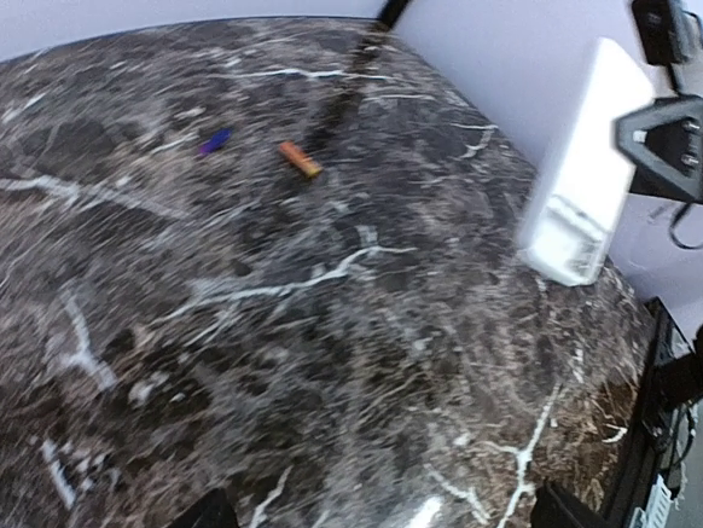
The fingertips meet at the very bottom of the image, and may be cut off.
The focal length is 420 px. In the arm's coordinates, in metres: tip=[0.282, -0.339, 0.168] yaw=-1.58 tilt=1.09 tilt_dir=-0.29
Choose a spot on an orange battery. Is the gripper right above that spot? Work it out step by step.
Orange battery: at (288, 148)
Spot straight below the gripper: (260, 524)
Offset right in the picture ≈ -0.021 m (measured parallel to the ground, though from here the point appears right of the landing spot)
Offset up in the picture ≈ 0.299 m
Picture right, in the arm's axes = (cos(yaw), sin(yaw)) = (cos(-1.58), sin(-1.58)) = (-0.009, -1.000)
Picture up, in the arm's axes = (-sin(yaw), cos(yaw)) = (1.000, -0.009)
Move = offset right × picture right + offset up × picture up = -0.021 × (-0.009, -1.000) + 0.299 × (1.000, -0.009) = (0.299, 0.018) m
Target = tip + move = (0.282, -0.339) + (0.299, 0.018) = (0.581, -0.321) m
Length of the move = √(0.299² + 0.018²) = 0.300 m
Lined up (within 0.02 m)? 0.300 ≥ 0.02, so no
